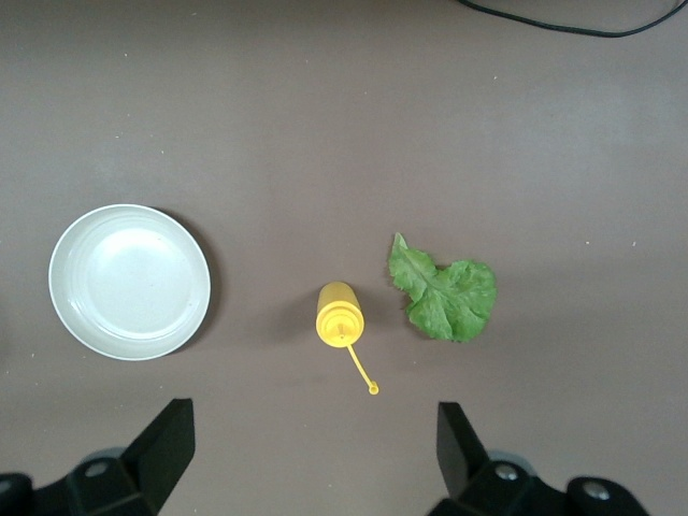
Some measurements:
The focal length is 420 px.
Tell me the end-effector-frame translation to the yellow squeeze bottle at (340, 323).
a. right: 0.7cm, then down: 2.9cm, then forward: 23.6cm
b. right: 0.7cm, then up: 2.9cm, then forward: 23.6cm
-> a
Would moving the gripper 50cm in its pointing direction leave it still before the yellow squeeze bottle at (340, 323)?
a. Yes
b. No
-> b
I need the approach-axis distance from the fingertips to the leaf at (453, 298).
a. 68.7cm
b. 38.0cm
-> b
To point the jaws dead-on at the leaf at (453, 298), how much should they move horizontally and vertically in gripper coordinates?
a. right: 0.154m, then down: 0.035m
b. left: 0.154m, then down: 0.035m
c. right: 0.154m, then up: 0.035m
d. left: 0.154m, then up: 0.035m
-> a
